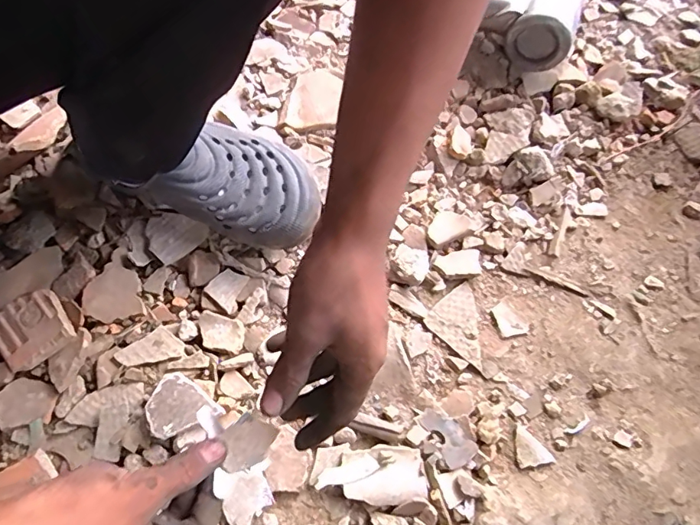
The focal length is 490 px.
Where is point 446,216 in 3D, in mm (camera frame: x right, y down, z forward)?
(105, -51, 549)

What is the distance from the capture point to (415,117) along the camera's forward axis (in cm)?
26.5

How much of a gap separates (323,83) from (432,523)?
487 mm

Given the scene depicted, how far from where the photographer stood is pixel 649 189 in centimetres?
58.1

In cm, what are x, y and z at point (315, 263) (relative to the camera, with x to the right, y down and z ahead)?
(-2.1, 0.1, 28.7)

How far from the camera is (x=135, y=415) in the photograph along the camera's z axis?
43.0 centimetres

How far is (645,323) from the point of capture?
1.666ft

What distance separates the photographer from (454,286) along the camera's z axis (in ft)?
1.71

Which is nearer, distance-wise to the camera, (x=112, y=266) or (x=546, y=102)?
(x=112, y=266)

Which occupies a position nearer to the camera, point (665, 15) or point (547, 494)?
point (547, 494)

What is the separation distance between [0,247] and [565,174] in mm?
623

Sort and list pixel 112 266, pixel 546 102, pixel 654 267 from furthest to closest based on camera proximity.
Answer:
pixel 546 102 > pixel 654 267 > pixel 112 266

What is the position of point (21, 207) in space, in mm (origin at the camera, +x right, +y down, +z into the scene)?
(-353, -59, 501)

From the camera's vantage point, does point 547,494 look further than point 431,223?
No

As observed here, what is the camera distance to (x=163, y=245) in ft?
1.62

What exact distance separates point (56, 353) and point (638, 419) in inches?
21.25

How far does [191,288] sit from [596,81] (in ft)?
1.80

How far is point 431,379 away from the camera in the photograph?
0.48m

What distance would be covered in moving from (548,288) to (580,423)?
13.4cm

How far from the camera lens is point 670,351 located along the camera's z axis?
497 mm

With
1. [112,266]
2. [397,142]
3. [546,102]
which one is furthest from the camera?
[546,102]

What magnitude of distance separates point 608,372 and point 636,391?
0.03 m

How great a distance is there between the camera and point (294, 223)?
0.47 meters
